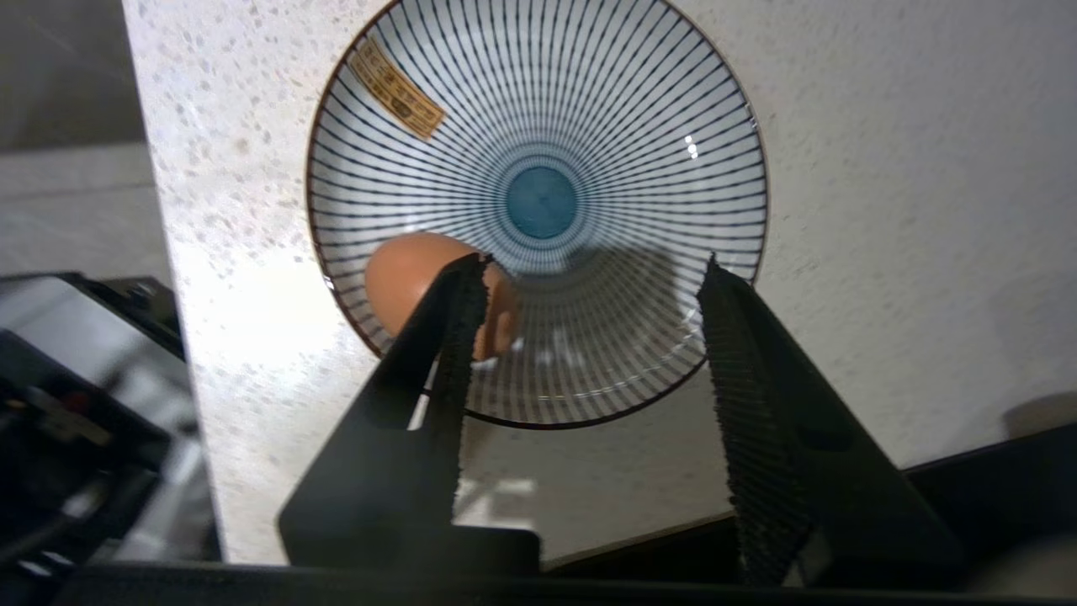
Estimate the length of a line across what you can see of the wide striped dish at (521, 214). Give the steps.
Real size ≈ 18.0 cm
Endpoints: (310, 214), (766, 214)
Apparent size = 766 - 310 = 456 px
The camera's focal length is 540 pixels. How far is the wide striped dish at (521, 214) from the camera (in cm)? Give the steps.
Depth = focal length · real size / apparent size = 540 · 18.0 / 456 = 21.3 cm
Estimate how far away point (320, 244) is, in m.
0.198
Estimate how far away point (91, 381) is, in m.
0.725
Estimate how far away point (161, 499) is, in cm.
74.3
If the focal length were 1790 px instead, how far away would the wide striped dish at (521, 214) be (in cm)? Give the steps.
Depth = focal length · real size / apparent size = 1790 · 18.0 / 456 = 70.7 cm
